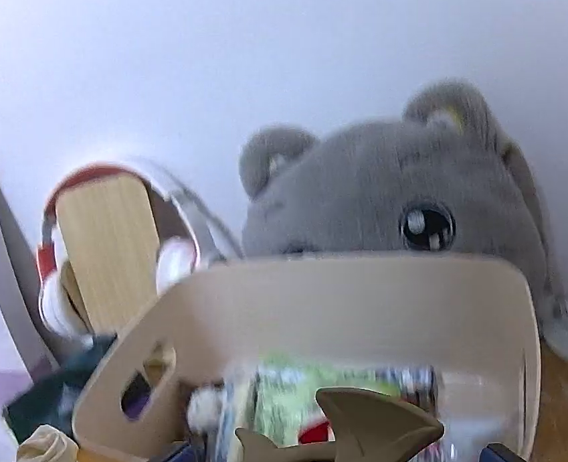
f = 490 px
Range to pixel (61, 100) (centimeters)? 51.0
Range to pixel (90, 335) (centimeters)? 58.4
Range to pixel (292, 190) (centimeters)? 42.4
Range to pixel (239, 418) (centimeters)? 36.7
